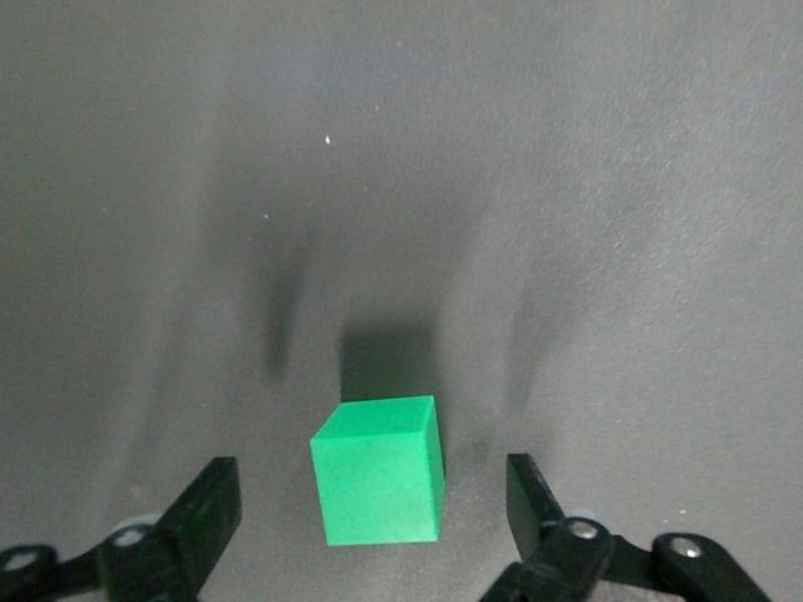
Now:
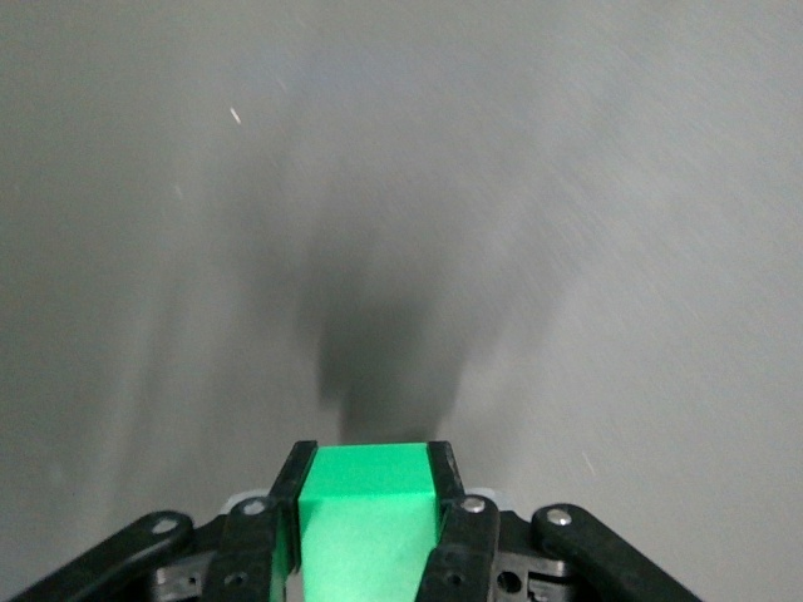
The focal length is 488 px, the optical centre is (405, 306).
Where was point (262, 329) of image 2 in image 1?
[348, 366]
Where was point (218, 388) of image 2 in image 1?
[300, 422]
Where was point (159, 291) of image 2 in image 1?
[243, 322]
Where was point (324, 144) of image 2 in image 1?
[422, 179]
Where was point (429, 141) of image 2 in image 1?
[535, 179]
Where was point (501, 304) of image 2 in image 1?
[601, 352]
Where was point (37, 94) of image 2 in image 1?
[127, 119]
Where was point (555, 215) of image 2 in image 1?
[666, 262]
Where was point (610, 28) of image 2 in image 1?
[743, 62]
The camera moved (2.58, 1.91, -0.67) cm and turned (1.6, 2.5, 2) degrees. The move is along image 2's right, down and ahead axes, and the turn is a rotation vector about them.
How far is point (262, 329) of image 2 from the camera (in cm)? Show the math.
Same point in image 1: (348, 366)
Lens distortion: small
Corrected for the turn = (348, 366) rotated by (-1.6, -2.5, -2) degrees = (328, 383)
Shift in x = 328 - 262 = 66 px
Pixels from centre = 328 - 405 = -77 px
Depth = (focal length * move right - pixels from centre * move ahead) / shift = (488 * 2.58 - (-77) * (-0.67)) / 66 = (1259.04 - 51.59) / 66 = 1207.45 / 66 = 18.3 cm
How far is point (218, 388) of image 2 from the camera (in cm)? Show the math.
Same point in image 1: (300, 422)
Lens distortion: small
Corrected for the turn = (300, 422) rotated by (-1.6, -2.5, -2) degrees = (281, 442)
Shift in x = 281 - 218 = 63 px
Pixels from centre = 281 - 405 = -124 px
Depth = (focal length * move right - pixels from centre * move ahead) / shift = (488 * 2.58 - (-124) * (-0.67)) / 63 = (1259.04 - 83.08) / 63 = 1175.96 / 63 = 18.7 cm
